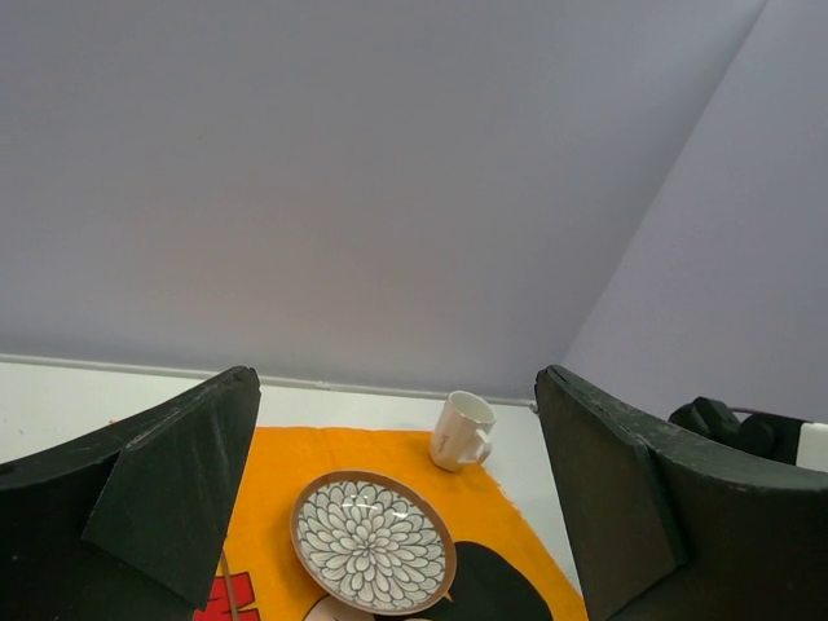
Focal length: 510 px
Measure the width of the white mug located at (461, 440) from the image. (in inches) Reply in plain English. Around 3.6 inches, I'd say.
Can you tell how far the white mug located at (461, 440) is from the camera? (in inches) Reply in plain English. Approximately 30.8 inches.
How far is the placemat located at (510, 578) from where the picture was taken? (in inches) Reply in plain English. Maybe 25.9 inches.
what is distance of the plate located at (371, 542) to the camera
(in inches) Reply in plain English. Depth: 24.2 inches.
